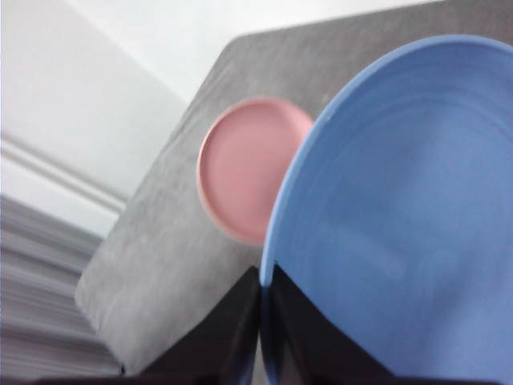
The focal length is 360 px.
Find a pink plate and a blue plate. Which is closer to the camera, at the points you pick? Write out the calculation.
Pink plate: pixel (250, 146), depth: about 50.4 cm
Blue plate: pixel (390, 228), depth: about 17.1 cm
Compare the depths: 17.1 < 50.4
Closer: blue plate
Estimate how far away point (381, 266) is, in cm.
16.9
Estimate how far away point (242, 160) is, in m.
0.503
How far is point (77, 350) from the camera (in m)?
1.595
